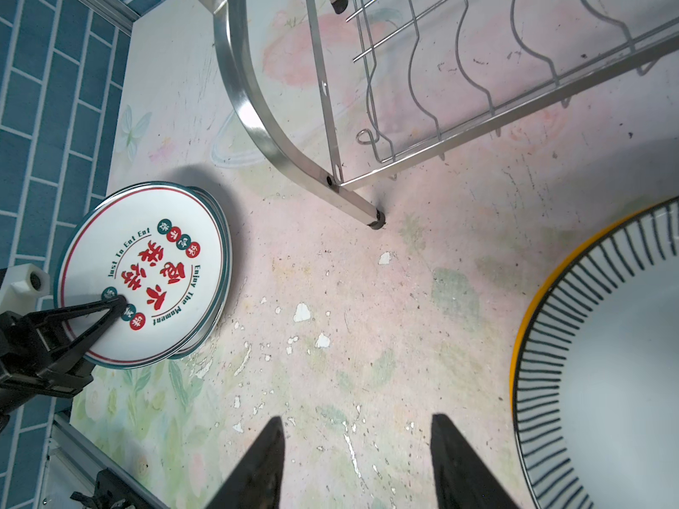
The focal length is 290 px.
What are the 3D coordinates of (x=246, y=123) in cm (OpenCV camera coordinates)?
(-4.7, -6.2, 15.0)

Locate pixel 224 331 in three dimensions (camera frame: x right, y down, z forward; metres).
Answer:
(-0.136, 0.086, 0.344)

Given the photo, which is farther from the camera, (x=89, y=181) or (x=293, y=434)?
(x=89, y=181)

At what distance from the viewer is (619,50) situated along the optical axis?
0.603ft

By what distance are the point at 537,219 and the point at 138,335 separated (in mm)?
416

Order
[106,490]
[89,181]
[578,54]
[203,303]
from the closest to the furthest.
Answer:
[578,54] → [203,303] → [106,490] → [89,181]

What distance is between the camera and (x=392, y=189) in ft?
0.837

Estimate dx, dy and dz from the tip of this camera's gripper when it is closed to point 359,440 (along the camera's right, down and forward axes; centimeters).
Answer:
(1.3, 9.5, 14.7)

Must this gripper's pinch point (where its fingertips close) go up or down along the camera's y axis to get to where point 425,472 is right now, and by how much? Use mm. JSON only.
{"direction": "down", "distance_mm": 101}

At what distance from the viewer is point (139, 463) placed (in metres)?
0.395

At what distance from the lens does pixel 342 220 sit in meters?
0.278

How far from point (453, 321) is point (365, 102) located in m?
0.206

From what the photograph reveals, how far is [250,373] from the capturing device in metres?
0.313

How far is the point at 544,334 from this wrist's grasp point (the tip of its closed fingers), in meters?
0.114

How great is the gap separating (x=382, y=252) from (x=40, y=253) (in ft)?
2.019

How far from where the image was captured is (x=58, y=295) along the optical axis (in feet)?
1.107

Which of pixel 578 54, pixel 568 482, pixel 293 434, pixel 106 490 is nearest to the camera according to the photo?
pixel 568 482

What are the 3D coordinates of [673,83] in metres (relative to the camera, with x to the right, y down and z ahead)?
(0.204, -0.098, 0.168)

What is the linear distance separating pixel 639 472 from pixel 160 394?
0.477 metres

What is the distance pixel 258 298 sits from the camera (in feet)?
1.054

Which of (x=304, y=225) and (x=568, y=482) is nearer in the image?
(x=568, y=482)

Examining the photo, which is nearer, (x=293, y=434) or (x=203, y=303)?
(x=293, y=434)

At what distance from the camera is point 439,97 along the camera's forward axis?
243 mm

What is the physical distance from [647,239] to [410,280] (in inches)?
5.51

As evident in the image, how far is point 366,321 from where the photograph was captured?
251 millimetres

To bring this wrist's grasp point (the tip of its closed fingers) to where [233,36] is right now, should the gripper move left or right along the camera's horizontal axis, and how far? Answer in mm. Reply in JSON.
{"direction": "left", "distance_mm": 53}

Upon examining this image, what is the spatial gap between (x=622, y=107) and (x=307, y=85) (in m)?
0.278
